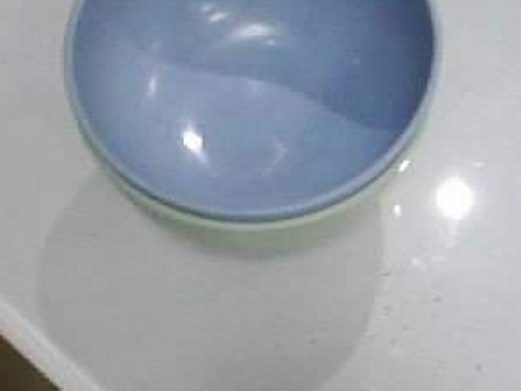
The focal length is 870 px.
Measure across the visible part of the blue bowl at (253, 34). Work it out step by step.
Actual size ≈ 13.3 cm
Edges: (66, 59), (435, 59)
Size in the image = 435 - 66 = 369 px
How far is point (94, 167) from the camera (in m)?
0.378
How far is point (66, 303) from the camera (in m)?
0.351
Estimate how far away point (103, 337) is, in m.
0.345
